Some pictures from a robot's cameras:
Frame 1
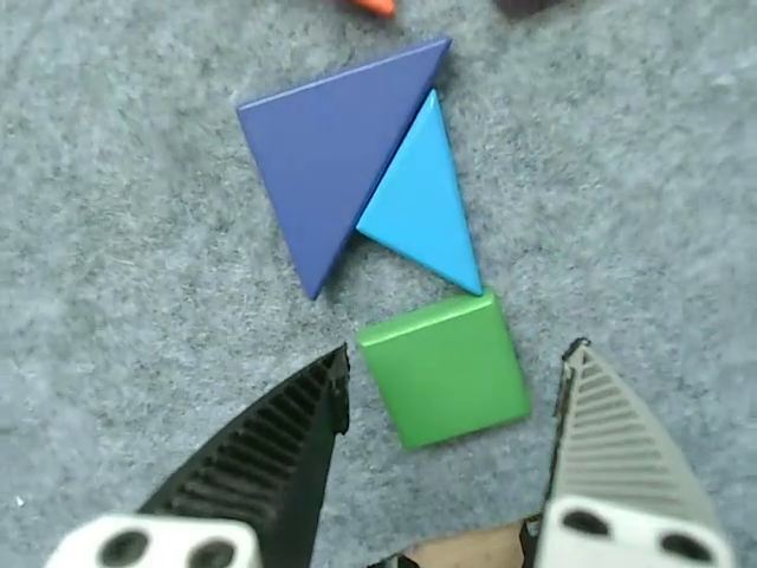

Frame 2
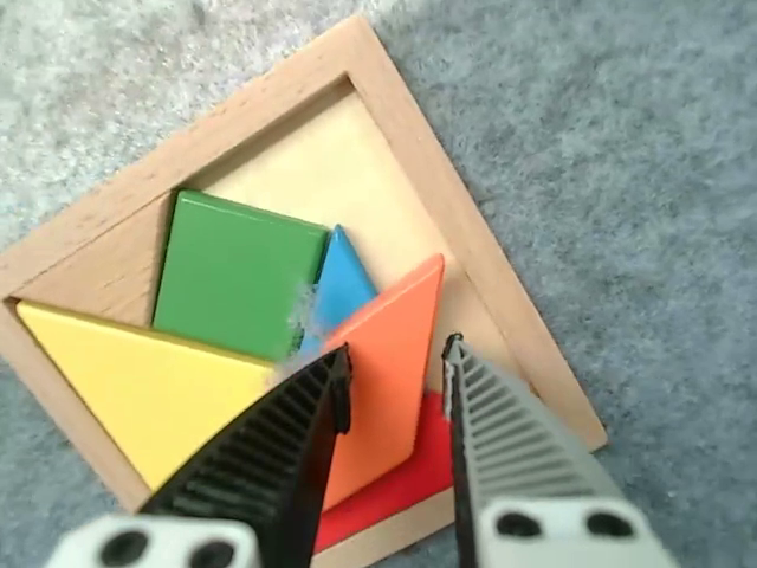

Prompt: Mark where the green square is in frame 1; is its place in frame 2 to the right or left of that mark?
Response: left

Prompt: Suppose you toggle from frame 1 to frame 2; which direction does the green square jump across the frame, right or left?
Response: left

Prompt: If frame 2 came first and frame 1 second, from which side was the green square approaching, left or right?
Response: left

